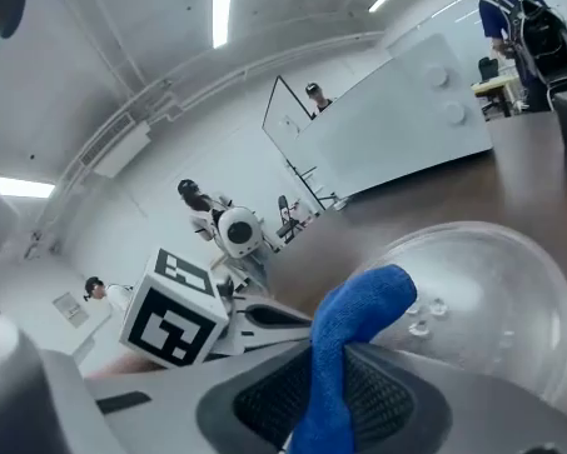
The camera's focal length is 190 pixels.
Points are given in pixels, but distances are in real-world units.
The straight-line distance between the spot at x=302, y=179 and the spot at x=163, y=178 is 2.3 meters.
Of the spot at x=274, y=387 and the spot at x=234, y=166, the shallower in depth is the spot at x=274, y=387.
The camera sees the spot at x=386, y=106 at a depth of 0.3 meters.
The z-distance from the camera to the spot at x=353, y=312 is 0.1 meters.
The spot at x=302, y=179 is at a depth of 2.9 meters.
In this image, the depth of the spot at x=163, y=178 is roughly 3.0 meters.
Straight-line distance, the spot at x=353, y=312 to the spot at x=386, y=106: 0.4 meters.
